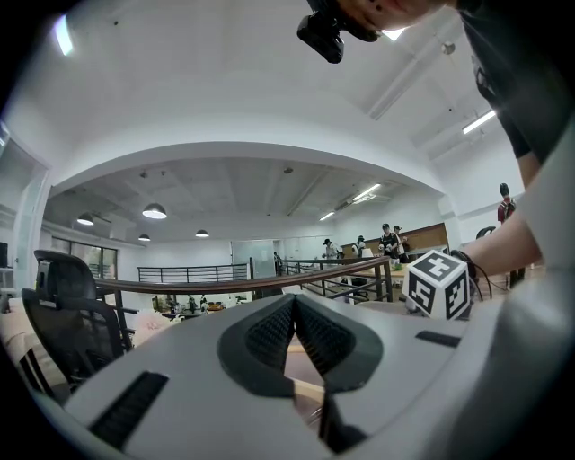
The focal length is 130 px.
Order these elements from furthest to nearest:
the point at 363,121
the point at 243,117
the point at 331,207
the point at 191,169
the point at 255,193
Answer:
the point at 331,207, the point at 255,193, the point at 191,169, the point at 363,121, the point at 243,117

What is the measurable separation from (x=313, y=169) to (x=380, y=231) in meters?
3.567

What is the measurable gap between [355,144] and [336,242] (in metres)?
4.554

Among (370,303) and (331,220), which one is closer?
(370,303)

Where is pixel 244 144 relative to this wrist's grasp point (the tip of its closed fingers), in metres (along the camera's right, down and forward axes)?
(-0.422, -0.840, 0.994)

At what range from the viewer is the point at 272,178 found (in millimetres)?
3459

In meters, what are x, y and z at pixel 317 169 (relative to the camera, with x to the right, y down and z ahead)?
(0.719, -1.543, 3.296)

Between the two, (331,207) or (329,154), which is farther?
(331,207)

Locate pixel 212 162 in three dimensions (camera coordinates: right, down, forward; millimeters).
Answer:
(-1707, -1484, 2593)

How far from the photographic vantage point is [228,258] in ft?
16.656

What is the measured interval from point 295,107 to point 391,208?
15.490 feet

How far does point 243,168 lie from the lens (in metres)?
2.967

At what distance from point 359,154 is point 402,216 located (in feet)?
12.825

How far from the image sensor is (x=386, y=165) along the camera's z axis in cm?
163.6

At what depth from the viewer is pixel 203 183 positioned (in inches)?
126.51

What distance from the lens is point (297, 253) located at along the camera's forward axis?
541.1 centimetres

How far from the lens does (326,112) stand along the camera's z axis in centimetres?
157.1

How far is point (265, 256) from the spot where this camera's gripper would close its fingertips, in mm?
5976

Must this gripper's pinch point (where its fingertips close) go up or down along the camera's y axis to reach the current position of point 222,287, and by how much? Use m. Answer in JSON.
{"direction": "down", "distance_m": 0.335}

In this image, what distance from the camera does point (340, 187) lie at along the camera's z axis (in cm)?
412.7

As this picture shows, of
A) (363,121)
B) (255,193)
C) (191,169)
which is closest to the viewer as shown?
(363,121)

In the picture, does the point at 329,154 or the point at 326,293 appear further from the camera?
the point at 326,293

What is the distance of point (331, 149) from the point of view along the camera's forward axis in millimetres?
1359

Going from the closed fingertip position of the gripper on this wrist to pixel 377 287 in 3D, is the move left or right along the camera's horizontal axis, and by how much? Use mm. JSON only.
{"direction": "right", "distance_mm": 1047}

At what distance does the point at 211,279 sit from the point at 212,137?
17.185 feet

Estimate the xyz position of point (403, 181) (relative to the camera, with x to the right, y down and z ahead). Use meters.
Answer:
(2.023, -0.854, 1.916)

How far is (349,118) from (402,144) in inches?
59.21
